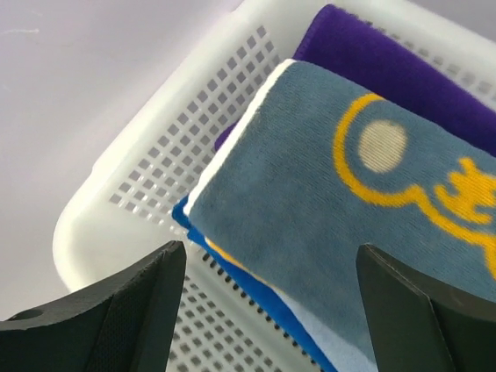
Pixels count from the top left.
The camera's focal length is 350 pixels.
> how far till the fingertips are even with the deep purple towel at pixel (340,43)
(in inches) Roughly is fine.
6 in in the pointing direction.
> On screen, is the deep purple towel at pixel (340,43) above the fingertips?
Yes.
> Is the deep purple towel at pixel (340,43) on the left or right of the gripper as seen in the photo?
Right, no doubt.
